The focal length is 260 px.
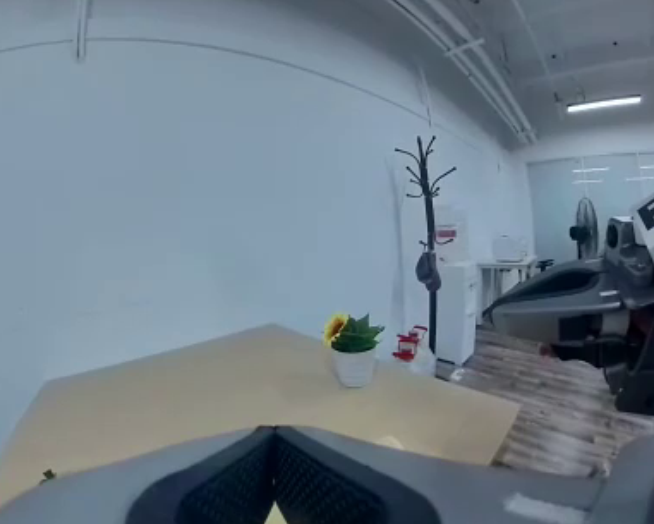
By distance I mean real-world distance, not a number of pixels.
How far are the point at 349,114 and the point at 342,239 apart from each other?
0.805 metres

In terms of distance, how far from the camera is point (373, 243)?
1.657 meters

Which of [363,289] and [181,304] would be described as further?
[363,289]

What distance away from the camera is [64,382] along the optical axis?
0.526m

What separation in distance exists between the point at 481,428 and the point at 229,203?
109.5 cm

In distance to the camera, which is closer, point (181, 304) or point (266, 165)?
point (181, 304)

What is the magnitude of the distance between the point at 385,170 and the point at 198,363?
162.5 cm

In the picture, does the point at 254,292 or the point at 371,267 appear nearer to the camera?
the point at 254,292

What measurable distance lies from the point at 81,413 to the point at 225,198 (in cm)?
93.0

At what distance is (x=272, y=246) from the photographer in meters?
1.175

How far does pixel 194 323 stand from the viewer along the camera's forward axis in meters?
0.924

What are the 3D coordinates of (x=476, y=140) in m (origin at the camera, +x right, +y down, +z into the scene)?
(1.944, -1.573, 3.159)

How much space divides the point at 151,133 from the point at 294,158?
671 mm

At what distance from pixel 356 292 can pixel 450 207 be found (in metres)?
1.123

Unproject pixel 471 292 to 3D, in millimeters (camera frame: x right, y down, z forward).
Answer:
(1205, 227, 2101)

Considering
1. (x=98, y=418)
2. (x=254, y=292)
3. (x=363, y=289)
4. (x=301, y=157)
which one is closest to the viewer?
(x=98, y=418)

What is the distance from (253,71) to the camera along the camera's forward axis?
1142 millimetres

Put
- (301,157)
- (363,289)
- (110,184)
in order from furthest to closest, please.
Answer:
1. (363,289)
2. (301,157)
3. (110,184)

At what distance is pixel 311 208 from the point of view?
133.5 cm

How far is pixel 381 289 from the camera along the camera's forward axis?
67.54 inches

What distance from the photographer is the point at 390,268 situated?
5.842ft

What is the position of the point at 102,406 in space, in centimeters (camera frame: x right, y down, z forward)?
(-56.3, 36.2, 43.4)

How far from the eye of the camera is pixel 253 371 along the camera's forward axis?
0.667 m
